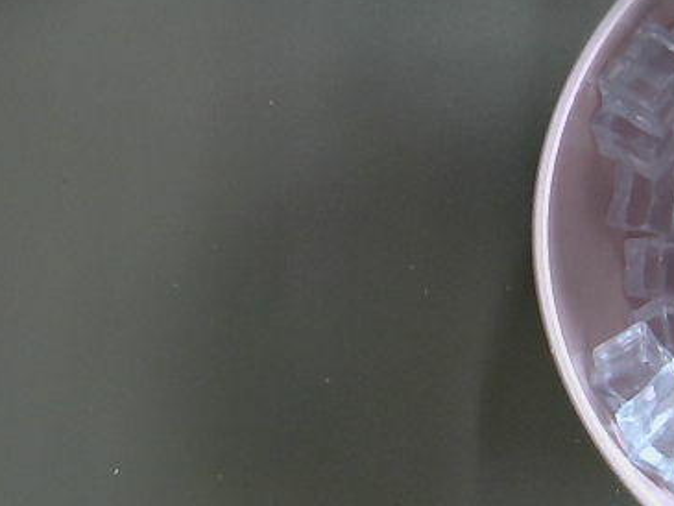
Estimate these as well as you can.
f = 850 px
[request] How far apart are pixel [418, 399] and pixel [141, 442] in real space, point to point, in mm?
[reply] About 107 mm apart.
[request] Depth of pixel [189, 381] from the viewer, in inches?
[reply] Roughly 12.8 in from the viewpoint.
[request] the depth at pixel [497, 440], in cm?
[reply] Somewhere near 31.3 cm.
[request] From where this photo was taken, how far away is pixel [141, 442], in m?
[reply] Depth: 0.326 m.
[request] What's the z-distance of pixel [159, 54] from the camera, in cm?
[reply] Close to 33.7 cm.
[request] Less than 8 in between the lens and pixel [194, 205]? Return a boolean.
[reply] False
